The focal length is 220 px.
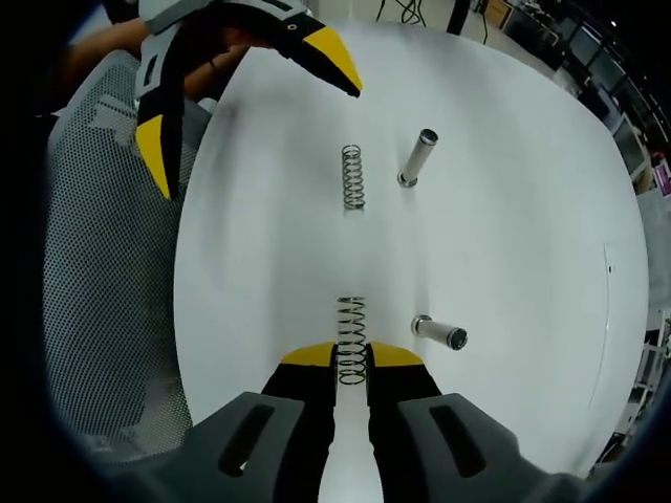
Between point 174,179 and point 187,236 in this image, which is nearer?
point 174,179

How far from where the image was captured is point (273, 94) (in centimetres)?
19.7

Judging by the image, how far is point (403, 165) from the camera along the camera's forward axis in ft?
0.578

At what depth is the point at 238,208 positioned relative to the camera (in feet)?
0.552

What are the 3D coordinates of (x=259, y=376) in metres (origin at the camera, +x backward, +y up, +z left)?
(-0.141, -0.097, 0.064)

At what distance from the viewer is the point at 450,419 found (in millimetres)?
45

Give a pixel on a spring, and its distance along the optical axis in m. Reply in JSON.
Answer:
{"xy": [352, 330], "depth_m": 0.149}

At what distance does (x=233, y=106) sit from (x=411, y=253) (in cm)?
24.8

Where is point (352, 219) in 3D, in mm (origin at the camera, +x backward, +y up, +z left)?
(-166, 22, -7)

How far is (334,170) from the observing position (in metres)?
0.175

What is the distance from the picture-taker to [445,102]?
0.645ft

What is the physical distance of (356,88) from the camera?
0.101m

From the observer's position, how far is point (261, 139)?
0.183 metres

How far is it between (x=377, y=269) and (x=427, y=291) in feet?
0.134

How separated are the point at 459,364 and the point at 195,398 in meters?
0.230

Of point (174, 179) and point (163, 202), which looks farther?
point (163, 202)

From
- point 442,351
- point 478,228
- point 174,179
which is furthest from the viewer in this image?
point 478,228

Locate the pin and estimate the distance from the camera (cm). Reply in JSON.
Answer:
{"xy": [438, 332], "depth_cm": 10.7}

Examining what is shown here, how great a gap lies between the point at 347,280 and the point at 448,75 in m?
0.302
